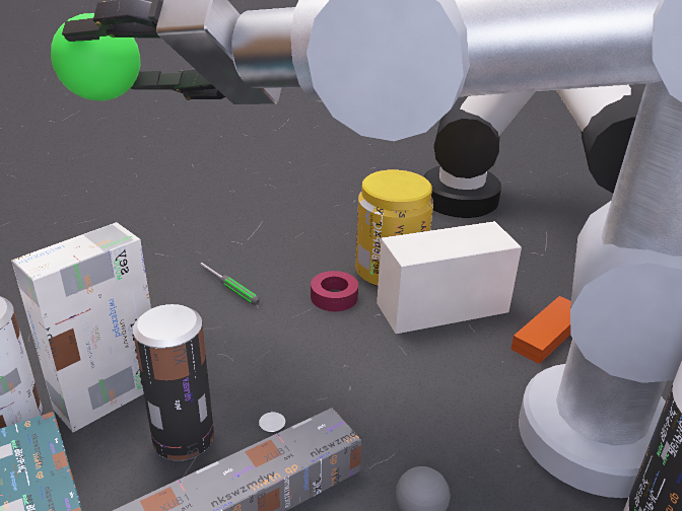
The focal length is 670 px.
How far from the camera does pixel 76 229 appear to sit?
908 mm

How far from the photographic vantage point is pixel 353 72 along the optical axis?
1.440ft

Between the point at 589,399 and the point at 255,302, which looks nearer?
the point at 589,399

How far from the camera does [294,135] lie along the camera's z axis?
120.7cm

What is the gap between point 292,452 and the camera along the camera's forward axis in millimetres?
541

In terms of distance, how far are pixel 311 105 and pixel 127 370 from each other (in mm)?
833

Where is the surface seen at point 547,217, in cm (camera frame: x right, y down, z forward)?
(30.0, -5.5, 97.1)

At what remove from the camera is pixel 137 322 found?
20.80 inches

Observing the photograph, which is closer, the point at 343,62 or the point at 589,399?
the point at 343,62

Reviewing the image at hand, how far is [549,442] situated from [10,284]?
62.3 cm

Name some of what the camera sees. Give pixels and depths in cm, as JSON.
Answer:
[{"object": "block", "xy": [544, 332], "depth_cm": 71.5}, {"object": "box", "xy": [86, 319], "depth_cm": 56.8}, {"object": "ball", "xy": [422, 491], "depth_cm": 51.3}, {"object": "screwdriver", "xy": [235, 287], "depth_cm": 78.6}]

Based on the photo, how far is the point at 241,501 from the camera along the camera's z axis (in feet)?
1.648

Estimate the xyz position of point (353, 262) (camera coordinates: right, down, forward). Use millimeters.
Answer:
(16, 8, 857)

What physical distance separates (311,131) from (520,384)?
698 mm

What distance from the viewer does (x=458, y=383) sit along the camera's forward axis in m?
0.672

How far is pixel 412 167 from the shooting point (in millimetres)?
1104

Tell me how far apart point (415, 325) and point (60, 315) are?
1.194 feet

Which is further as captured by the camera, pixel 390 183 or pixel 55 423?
pixel 390 183
